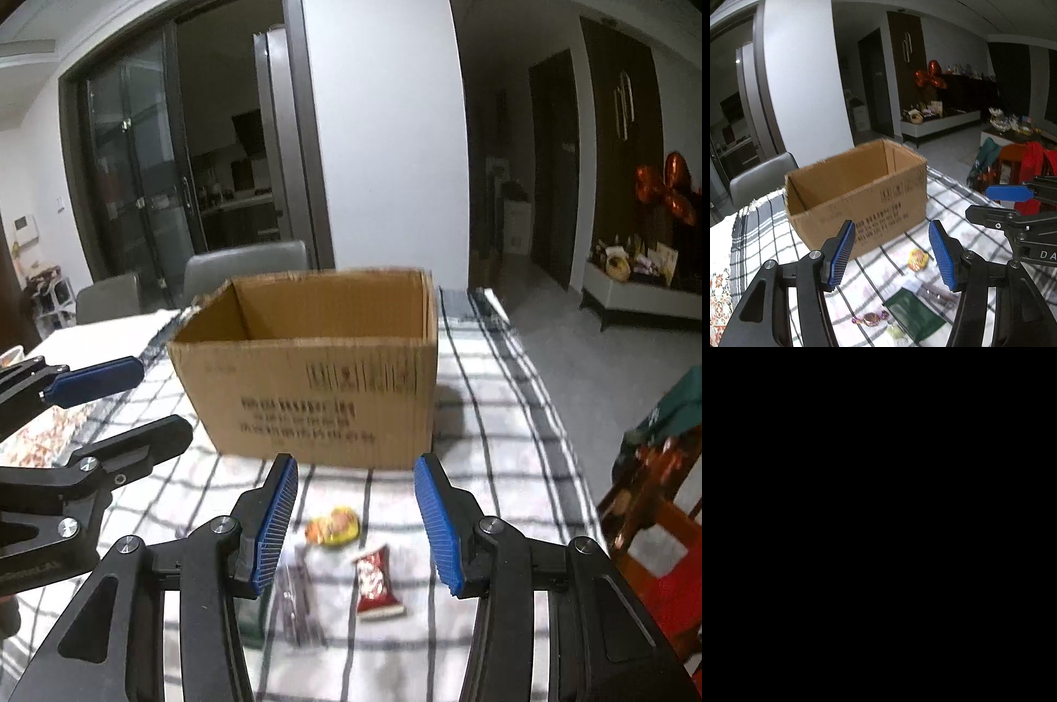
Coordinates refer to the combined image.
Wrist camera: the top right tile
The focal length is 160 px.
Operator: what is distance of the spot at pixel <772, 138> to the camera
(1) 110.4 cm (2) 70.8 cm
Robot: (1)
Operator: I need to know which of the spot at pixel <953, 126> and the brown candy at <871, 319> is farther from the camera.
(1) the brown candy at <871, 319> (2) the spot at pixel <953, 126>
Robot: (2)
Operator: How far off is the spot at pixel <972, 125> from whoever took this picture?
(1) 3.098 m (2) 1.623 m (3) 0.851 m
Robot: (1)
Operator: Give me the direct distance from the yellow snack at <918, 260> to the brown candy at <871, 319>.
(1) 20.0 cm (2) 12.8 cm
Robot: (2)
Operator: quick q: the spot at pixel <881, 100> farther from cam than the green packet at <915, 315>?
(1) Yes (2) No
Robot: (1)
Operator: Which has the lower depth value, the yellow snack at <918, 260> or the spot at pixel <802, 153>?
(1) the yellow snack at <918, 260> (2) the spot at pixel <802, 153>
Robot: (1)
